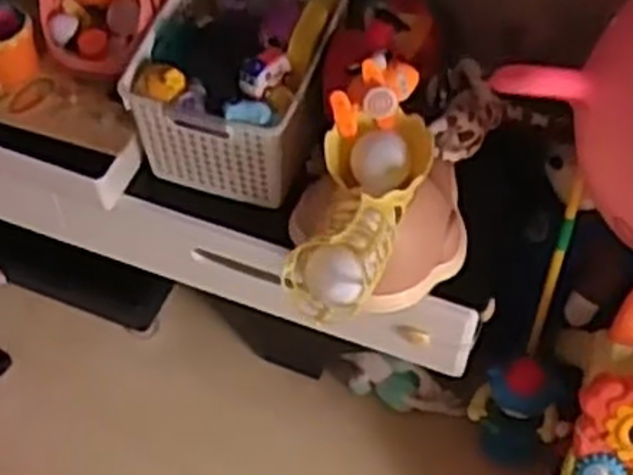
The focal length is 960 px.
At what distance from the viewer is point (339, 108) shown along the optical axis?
111.1 centimetres

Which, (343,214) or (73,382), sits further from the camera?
(73,382)

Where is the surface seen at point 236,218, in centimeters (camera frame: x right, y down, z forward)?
(-11.1, -2.5, 132.9)

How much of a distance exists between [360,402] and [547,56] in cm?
60.1

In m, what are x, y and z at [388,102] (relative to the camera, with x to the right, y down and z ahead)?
(0.081, -0.152, 1.102)

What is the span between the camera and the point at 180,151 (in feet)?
4.107

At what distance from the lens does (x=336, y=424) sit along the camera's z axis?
1.553 metres

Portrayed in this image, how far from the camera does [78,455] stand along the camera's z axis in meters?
1.575

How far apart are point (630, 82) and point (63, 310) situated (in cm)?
96.9

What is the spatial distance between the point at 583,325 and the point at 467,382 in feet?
0.643

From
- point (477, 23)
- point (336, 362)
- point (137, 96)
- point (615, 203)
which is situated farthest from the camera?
point (336, 362)

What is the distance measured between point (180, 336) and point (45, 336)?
0.222 m

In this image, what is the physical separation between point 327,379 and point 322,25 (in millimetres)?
597

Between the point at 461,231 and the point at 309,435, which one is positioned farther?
the point at 309,435

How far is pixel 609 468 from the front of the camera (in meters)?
1.198

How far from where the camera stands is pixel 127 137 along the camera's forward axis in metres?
1.268

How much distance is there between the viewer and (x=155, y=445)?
5.224 ft

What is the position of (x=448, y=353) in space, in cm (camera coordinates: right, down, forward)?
(17.5, 15.4, 126.9)

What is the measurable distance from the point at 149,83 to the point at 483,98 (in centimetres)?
43.9

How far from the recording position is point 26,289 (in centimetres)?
156.1

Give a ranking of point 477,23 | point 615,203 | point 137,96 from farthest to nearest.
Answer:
1. point 477,23
2. point 137,96
3. point 615,203

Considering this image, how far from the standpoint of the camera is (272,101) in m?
1.174

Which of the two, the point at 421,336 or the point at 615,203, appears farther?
the point at 421,336
